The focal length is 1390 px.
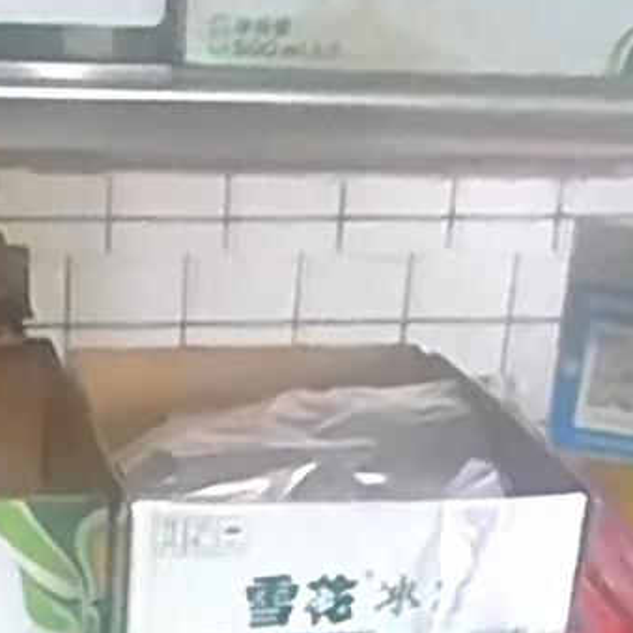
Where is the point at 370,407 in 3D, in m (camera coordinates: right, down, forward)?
(0.028, 0.048, 0.733)

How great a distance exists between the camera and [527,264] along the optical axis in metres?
1.308

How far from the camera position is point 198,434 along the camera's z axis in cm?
72.8

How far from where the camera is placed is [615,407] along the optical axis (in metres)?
0.842

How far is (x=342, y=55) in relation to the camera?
0.525 meters

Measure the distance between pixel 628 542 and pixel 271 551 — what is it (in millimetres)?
226

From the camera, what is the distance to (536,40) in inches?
21.50

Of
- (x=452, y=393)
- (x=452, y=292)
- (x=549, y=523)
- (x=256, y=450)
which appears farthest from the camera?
(x=452, y=292)

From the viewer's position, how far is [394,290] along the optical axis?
1272 millimetres

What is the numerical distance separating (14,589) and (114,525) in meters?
0.051

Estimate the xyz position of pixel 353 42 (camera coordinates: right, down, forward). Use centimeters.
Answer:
(1.4, -10.2, 52.4)

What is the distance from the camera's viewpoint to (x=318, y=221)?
1214 mm

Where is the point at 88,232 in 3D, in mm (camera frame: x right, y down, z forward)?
(-190, -70, 1150)

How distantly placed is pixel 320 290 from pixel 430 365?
18.02 inches

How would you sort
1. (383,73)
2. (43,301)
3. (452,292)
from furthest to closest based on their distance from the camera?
(452,292) > (43,301) > (383,73)

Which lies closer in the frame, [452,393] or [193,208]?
[452,393]

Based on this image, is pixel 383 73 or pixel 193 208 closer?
pixel 383 73

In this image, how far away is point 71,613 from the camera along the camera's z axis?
1.940ft

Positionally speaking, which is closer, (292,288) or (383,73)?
(383,73)

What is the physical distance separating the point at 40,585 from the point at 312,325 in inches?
27.72

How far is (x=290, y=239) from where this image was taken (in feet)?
4.003

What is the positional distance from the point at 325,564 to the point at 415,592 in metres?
0.046

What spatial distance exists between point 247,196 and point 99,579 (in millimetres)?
639
